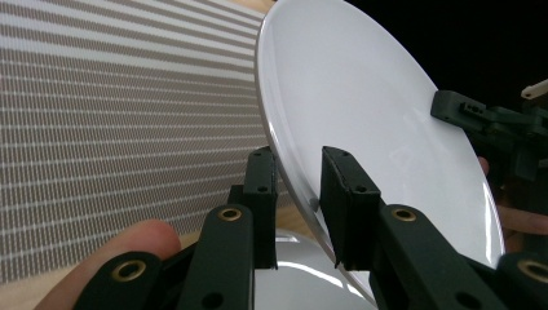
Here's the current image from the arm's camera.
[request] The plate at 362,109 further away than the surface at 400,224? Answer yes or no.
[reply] Yes
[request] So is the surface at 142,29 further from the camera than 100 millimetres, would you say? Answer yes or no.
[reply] Yes
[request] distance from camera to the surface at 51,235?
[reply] 15.1 centimetres
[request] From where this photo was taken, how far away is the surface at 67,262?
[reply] 14.9 centimetres
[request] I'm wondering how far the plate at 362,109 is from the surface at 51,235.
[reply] 19.4 centimetres
